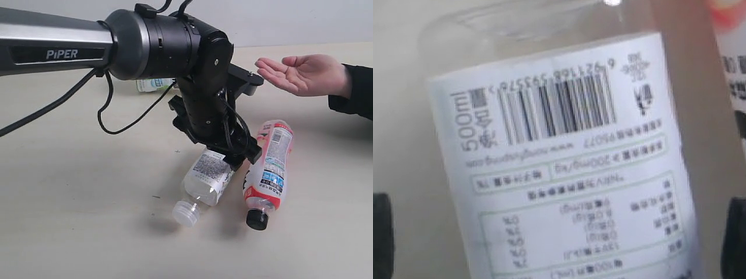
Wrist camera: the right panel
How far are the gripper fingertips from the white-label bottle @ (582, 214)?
0.7 centimeters

